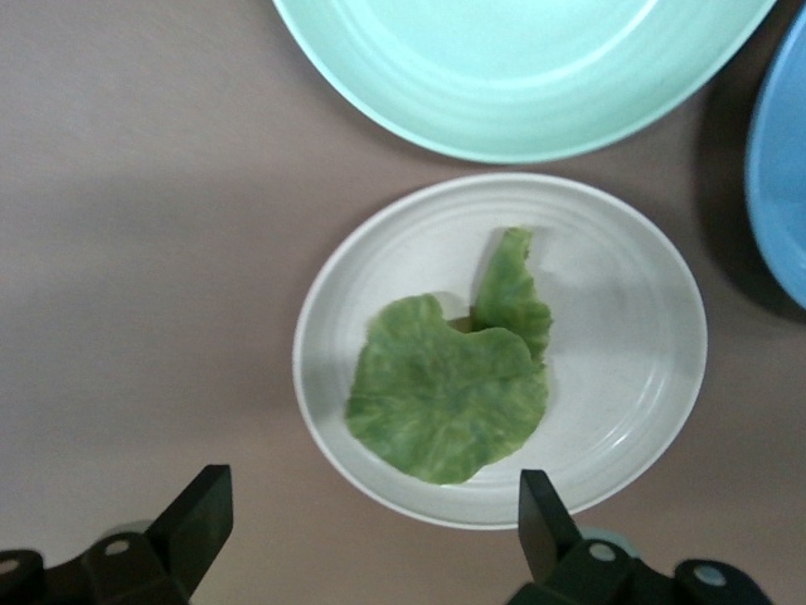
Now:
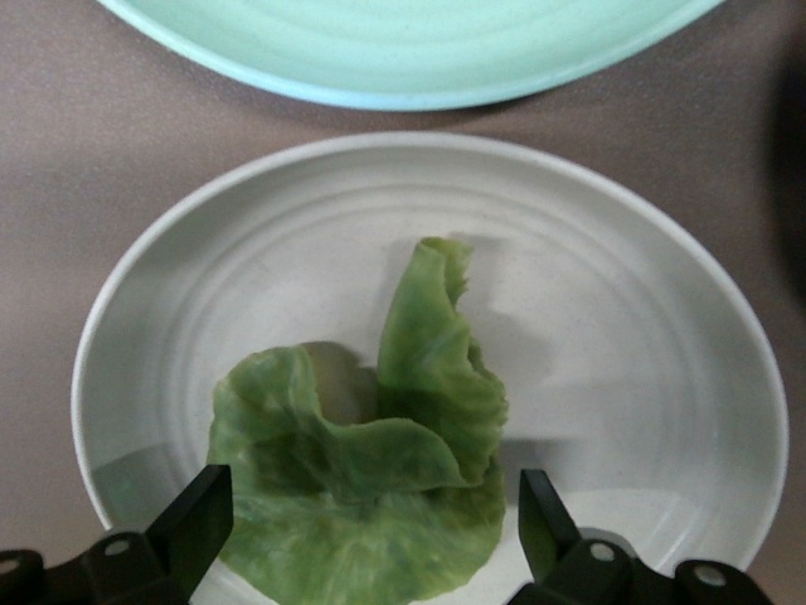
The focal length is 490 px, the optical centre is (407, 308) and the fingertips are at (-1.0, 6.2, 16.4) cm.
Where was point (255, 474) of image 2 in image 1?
[392, 377]
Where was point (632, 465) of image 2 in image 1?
[623, 364]
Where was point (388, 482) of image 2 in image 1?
[483, 373]
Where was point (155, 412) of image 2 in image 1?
[329, 340]
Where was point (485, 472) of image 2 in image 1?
[539, 366]
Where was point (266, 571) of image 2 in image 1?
[391, 447]
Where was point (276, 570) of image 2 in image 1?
[398, 446]
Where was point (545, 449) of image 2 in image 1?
[572, 355]
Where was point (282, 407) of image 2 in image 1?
[410, 334]
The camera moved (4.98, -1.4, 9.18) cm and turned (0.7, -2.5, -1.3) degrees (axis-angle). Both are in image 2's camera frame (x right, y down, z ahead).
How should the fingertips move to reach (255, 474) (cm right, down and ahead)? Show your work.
Same point in image 1: (392, 377)
Lens distortion: small
Corrected for the turn = (392, 377) rotated by (-0.7, 2.5, 1.3) degrees = (412, 383)
Parallax in x = 412 - 255 = 157 px
Pixels from centre = 412 - 407 = 5 px
Depth = (focal length * move right - pixels from centre * move ahead) / parallax = (490 * 4.98 - 5 * 9.18) / 157 = (2440.2 - 45.9) / 157 = 2394.3 / 157 = 15.3 cm
Right of the camera = (x - centre x) * depth / focal length = (255 - 407) * 15.3 / 490 = -4.7 cm
Down from the camera = (y - centre y) * depth / focal length = (474 - 308) * 15.3 / 490 = 5.2 cm
From the fingertips = (right, down, depth) - fingertips = (-4.7, 5.2, 15.3) - (-1.0, 6.2, 16.4) = (-3.7, -1.0, -1.1) cm
Between the fingers? maybe
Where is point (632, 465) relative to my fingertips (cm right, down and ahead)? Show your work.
Same point in image 1: (623, 364)
Lens distortion: small
Corrected for the turn = (623, 364) rotated by (-0.7, 2.5, 1.3) degrees = (648, 377)
Parallax in y = 377 - 465 = -88 px
Pixels from centre = 377 - 308 = 69 px
Depth = (focal length * move down - pixels from centre * move ahead) / parallax = (490 * (-1.4) - 69 * 9.18) / (-88) = (-686 - 633.42) / (-88) = -1319.42 / (-88) = 15.0 cm
Right of the camera = (x - centre x) * depth / focal length = (632 - 407) * 15.0 / 490 = 6.9 cm
Down from the camera = (y - centre y) * depth / focal length = (465 - 308) * 15.0 / 490 = 4.8 cm
From the fingertips = (right, down, depth) - fingertips = (6.9, 4.8, 15.0) - (-1.0, 6.2, 16.4) = (7.9, -1.4, -1.4) cm
Between the fingers? no
